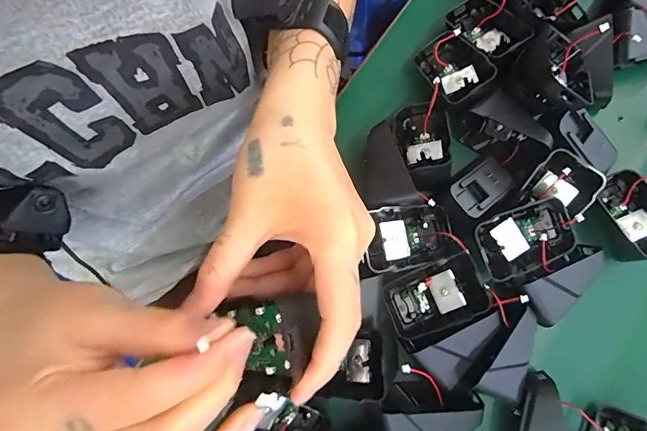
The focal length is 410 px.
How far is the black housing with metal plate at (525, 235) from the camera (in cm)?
29.8
